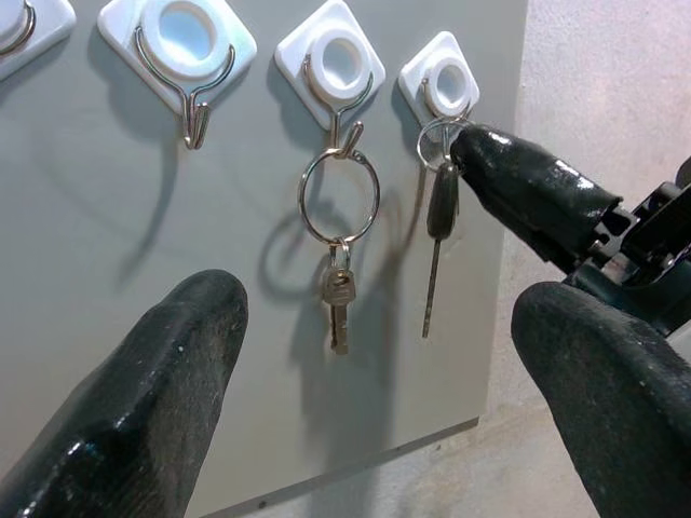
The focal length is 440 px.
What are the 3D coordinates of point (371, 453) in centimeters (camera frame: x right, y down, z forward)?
(1.2, 11.2, 25.3)

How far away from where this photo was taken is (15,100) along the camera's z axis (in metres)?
0.14

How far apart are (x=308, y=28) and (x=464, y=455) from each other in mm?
278

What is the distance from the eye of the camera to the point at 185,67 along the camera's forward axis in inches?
6.10

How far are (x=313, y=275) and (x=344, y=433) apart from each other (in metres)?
0.09

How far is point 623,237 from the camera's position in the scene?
0.16 meters

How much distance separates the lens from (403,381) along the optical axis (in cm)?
25.1

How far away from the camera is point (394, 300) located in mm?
235

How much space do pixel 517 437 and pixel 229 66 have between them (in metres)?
0.32

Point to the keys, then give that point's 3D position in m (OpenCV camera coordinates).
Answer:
(438, 233), at (0.039, -0.011, 0.198)

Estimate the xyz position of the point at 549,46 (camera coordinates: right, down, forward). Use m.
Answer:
(0.124, -0.133, 0.276)

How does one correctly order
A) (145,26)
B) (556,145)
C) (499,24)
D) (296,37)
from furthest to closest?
(556,145), (499,24), (296,37), (145,26)

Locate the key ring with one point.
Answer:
[438,139]

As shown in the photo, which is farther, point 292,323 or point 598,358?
point 292,323

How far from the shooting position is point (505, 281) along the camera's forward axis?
287 millimetres

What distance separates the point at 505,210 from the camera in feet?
0.61

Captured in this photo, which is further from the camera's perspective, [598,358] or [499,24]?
[499,24]

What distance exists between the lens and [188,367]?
6.9 cm

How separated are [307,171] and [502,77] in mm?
141
